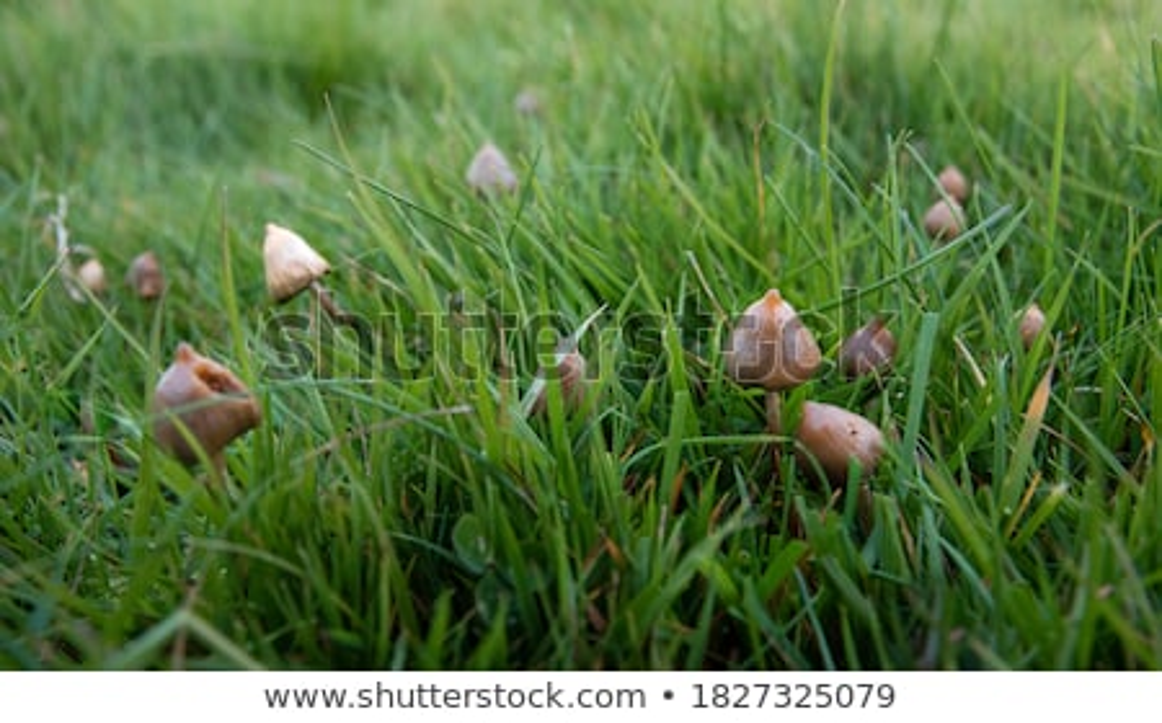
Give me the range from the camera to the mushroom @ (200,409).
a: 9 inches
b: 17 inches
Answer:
a: 9 inches
